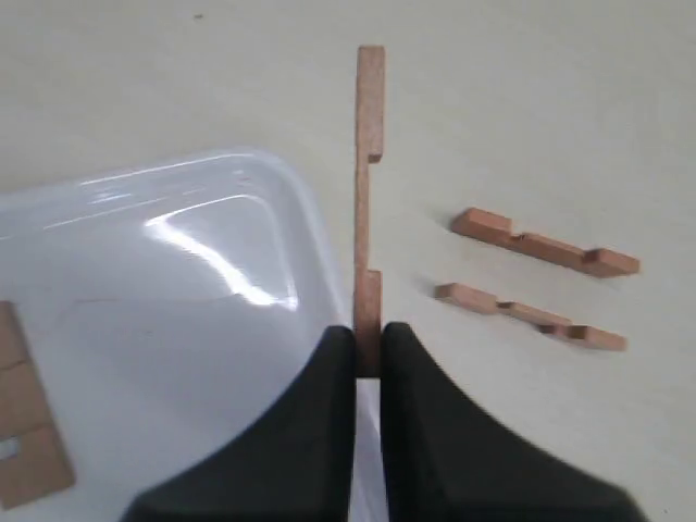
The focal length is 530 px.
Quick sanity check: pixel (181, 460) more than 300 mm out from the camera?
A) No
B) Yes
A
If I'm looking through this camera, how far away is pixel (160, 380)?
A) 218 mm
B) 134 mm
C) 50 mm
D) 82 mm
A
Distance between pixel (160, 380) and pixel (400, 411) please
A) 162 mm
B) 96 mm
A
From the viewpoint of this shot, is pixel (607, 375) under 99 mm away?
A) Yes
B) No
B
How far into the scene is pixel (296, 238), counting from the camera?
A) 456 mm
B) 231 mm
B
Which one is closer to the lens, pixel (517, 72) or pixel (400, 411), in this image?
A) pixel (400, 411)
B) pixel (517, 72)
A
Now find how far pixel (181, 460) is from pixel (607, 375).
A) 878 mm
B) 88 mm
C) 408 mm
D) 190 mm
D
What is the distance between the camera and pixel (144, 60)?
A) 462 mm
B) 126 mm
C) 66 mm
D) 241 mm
D
